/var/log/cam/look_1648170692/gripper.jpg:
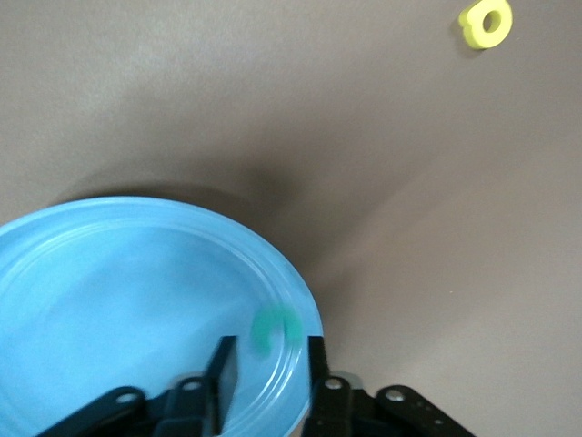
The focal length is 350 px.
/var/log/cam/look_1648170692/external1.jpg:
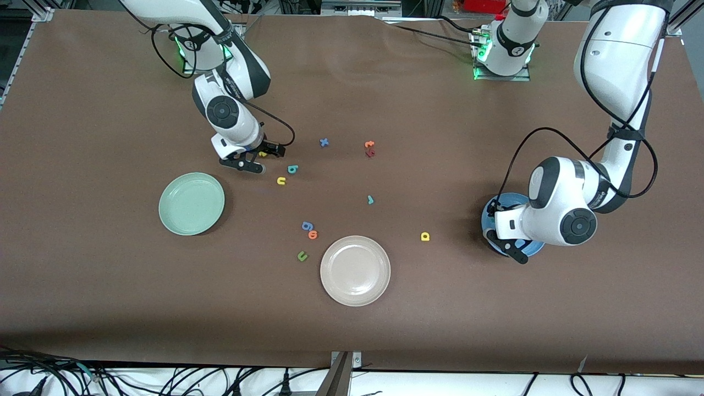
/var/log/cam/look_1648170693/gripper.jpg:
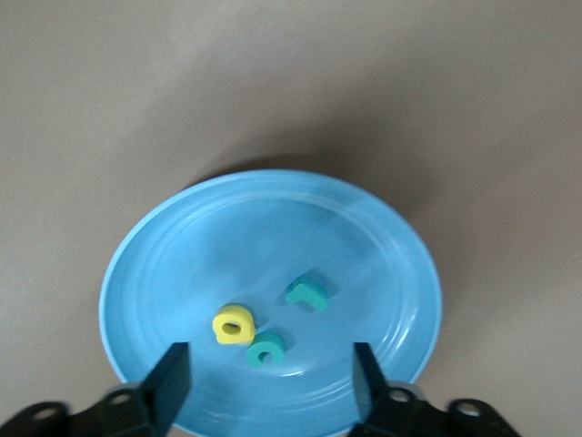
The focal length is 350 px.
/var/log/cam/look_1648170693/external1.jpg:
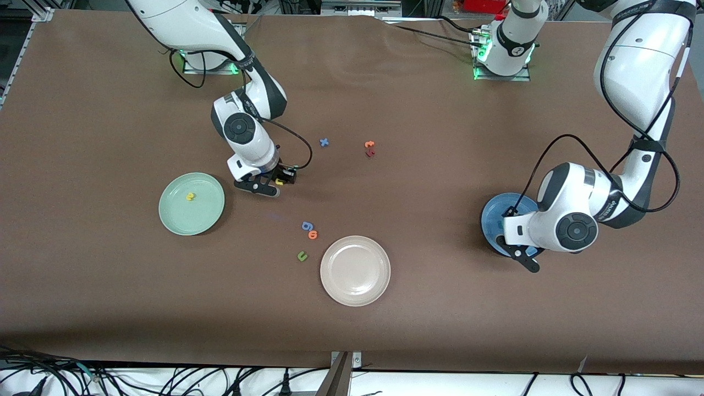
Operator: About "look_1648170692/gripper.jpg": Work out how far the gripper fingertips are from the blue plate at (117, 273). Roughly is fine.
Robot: 91 millimeters
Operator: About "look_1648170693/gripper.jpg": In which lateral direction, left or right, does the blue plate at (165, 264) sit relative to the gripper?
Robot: left
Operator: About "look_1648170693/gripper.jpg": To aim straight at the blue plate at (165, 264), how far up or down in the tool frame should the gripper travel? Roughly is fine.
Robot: up by 35 millimeters
